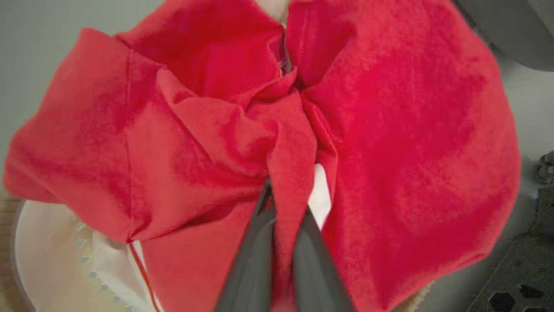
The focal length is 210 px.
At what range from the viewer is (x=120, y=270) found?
0.18 m

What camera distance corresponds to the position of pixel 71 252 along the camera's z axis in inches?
6.00

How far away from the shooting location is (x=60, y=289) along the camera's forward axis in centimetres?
13.5

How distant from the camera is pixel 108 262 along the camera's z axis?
0.570ft

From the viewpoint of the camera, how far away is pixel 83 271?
15.5 centimetres

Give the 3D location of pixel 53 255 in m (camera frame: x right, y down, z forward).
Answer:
(-0.159, 0.064, 0.139)

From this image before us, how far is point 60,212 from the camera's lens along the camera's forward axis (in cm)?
14.5

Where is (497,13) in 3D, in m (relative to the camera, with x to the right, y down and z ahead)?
(0.286, -0.198, 0.250)

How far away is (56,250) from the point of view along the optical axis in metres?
0.14

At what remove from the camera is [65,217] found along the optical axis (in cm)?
15.0

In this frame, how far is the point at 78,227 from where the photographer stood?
0.16m
